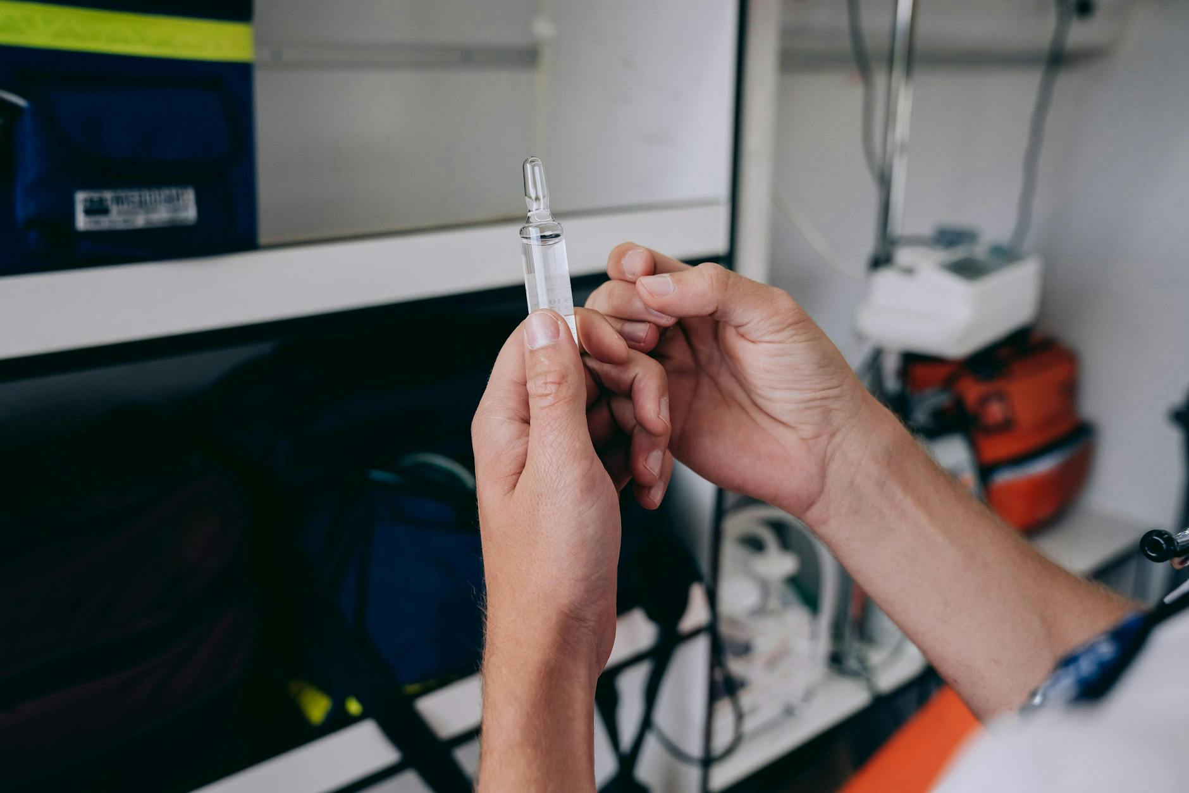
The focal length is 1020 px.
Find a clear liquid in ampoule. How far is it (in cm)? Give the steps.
Pixel: (544, 250)
Opposite edges: (529, 157), (574, 341)
Span in the image = √((574 − 529)² + (341 − 157)²) = 189 px
Actual span ≈ 7.5 cm
Depth = focal length × actual span / span in the image = 1020 × 7.5 / 189 = 40.5 cm
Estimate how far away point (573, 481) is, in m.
0.39
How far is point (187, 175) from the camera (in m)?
0.43
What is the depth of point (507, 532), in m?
0.40
